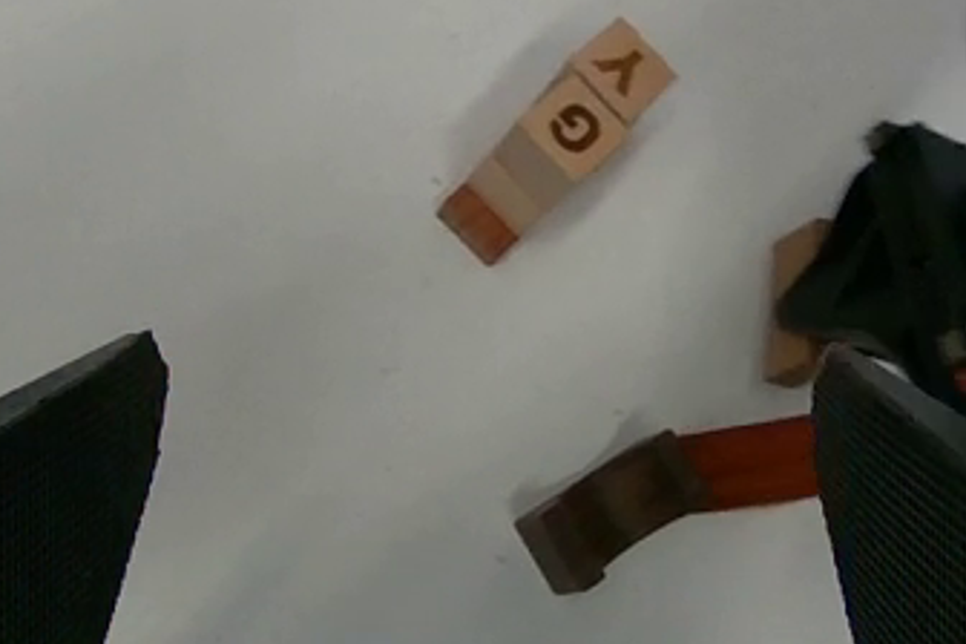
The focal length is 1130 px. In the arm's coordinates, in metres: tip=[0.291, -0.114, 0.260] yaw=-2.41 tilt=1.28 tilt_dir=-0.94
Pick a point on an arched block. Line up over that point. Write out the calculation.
Arched block: at (602, 521)
Spot straight below the gripper: (278, 547)
Offset right in the picture ≈ 0.111 m
Offset up in the picture ≈ 0.013 m
Picture right, in the arm's axes = (cos(yaw), sin(yaw)) = (cos(-2.41), sin(-2.41)) = (-0.744, -0.668)
Picture up, in the arm's axes = (-sin(yaw), cos(yaw)) = (0.668, -0.744)
Move = offset right · picture right + offset up · picture up = 0.111 · (-0.744, -0.668) + 0.013 · (0.668, -0.744) = (-0.074, -0.084) m
Goal = tip + move = (0.291, -0.114) + (-0.074, -0.084) = (0.217, -0.198) m
Distance to move = √((-0.074)² + (-0.084)²) = 0.112 m
Lined up to begin with (within 0.02 m)? 0.112 ≥ 0.02, so no
